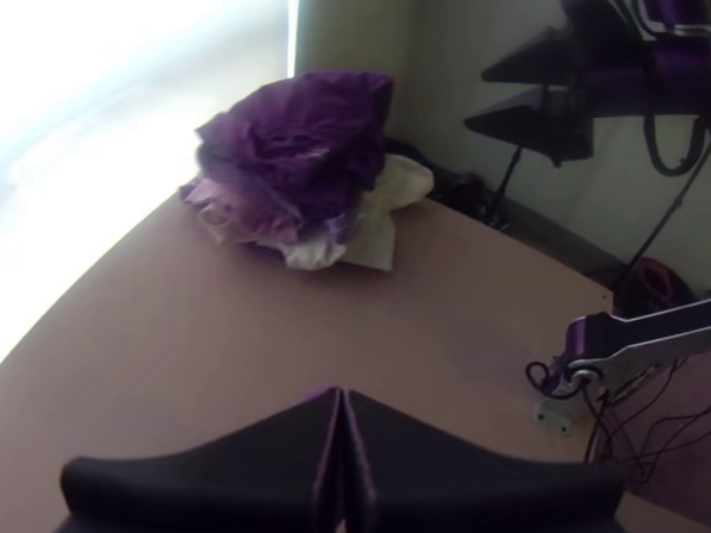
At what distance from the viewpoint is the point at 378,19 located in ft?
4.125

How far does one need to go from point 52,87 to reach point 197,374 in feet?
1.562

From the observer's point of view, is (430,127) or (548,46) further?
(430,127)

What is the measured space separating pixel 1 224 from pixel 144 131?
1.042 ft

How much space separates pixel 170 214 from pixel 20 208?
257mm

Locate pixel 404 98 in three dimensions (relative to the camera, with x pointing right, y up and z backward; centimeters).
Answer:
(24.5, 83.5, -190.8)

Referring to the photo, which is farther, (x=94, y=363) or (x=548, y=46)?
(x=94, y=363)

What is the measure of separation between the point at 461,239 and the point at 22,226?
2.350ft

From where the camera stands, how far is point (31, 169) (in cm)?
46.7

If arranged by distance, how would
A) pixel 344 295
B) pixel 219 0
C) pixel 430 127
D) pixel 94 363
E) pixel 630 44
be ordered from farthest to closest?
1. pixel 430 127
2. pixel 219 0
3. pixel 344 295
4. pixel 94 363
5. pixel 630 44

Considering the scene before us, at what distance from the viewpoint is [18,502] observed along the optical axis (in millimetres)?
293

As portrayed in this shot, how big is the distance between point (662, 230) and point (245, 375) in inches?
80.96

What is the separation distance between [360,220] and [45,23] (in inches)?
21.78

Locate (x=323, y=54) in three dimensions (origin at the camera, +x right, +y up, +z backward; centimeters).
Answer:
(-8.7, 61.4, -107.1)

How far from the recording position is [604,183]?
165.0cm

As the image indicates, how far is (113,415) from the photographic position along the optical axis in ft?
1.299

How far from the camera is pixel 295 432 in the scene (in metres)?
0.066

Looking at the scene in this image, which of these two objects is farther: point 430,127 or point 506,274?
point 430,127

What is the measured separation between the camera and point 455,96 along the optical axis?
1.758m

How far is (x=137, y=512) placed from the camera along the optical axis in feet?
0.115

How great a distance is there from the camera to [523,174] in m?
1.877

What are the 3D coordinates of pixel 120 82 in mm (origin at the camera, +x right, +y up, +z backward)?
(-389, 319, -562)

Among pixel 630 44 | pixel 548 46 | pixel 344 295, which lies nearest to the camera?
pixel 630 44
